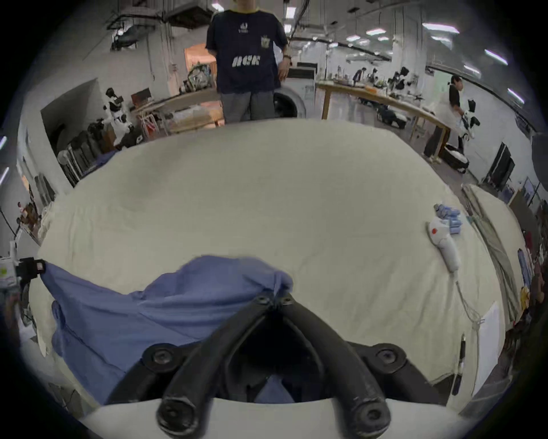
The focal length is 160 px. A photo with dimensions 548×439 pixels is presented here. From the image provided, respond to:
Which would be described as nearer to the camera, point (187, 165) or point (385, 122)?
point (187, 165)

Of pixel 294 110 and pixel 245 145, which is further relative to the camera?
pixel 294 110

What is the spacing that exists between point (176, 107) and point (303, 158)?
1.41 m

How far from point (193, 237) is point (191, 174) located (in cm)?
22.4

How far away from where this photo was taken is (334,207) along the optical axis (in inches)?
12.40

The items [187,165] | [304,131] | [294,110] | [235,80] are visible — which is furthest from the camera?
[294,110]

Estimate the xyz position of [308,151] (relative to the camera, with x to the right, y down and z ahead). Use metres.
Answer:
(0.107, -0.209, 0.463)

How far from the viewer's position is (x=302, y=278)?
22.9 centimetres

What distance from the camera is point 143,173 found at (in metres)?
0.45

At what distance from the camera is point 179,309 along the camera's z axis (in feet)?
0.50

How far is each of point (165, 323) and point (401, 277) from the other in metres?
0.36

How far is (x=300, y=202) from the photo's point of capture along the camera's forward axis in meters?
0.32

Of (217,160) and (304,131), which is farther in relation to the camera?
(304,131)

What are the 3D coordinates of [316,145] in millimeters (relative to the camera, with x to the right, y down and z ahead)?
(138, -242, 487)

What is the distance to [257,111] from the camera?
0.88m

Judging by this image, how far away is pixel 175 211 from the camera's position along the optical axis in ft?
1.05

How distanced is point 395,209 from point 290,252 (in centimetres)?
26.8

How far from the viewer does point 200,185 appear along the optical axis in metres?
0.37

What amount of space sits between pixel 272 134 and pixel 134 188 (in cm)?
52.3

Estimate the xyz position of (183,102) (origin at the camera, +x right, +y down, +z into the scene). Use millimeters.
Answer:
(-768, -1002, 1006)

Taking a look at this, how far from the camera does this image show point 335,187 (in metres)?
0.35

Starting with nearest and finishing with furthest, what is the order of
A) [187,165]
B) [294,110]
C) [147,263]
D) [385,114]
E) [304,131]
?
[147,263] → [187,165] → [304,131] → [294,110] → [385,114]

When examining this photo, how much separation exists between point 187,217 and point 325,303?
0.30 m
